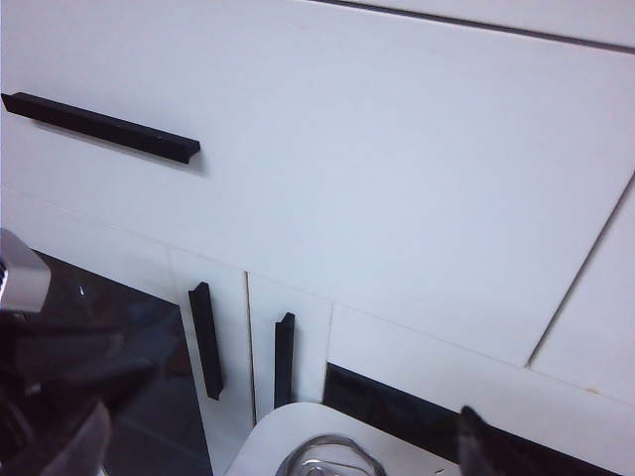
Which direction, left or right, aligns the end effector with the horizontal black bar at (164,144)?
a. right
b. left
b. left
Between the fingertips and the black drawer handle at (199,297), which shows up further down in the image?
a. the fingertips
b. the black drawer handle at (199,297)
a. the fingertips
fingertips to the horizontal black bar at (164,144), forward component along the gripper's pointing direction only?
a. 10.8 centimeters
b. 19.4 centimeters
b. 19.4 centimeters
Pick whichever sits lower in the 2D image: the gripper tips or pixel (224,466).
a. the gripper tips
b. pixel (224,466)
b. pixel (224,466)
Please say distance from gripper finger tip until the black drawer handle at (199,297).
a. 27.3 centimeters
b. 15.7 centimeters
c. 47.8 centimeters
a. 27.3 centimeters
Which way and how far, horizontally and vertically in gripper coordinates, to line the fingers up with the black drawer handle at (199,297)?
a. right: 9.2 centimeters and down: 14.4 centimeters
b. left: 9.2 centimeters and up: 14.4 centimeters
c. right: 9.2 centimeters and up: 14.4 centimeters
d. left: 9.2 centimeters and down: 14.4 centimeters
d. left: 9.2 centimeters and down: 14.4 centimeters
